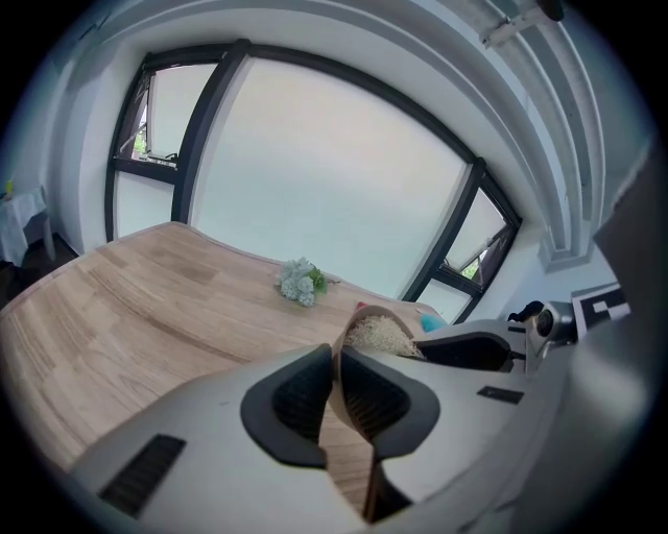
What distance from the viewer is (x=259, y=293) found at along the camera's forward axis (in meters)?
0.375

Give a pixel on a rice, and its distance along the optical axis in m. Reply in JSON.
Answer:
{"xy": [381, 334], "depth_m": 0.125}

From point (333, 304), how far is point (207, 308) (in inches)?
13.09

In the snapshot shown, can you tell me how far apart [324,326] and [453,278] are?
126.6cm

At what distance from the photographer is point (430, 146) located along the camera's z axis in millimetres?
748

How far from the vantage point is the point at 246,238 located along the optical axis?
0.855 meters

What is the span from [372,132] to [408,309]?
0.932 metres

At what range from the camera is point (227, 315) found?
10.76 inches

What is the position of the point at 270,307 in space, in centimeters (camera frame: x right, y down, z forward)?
(-14.8, 10.3, 35.3)

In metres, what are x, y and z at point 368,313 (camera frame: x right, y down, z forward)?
(0.031, 0.043, 0.131)

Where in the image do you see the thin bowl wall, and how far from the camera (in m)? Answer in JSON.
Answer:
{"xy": [360, 314], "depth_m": 0.127}

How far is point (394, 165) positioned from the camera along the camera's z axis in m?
0.785

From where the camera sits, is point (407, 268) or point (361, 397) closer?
point (361, 397)

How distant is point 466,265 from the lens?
1.382 m

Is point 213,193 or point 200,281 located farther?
point 213,193

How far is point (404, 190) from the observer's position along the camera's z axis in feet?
2.794

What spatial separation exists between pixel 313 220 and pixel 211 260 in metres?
0.580

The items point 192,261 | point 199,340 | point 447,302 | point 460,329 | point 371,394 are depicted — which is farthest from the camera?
point 447,302

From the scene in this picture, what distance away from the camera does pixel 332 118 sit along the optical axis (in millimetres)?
649
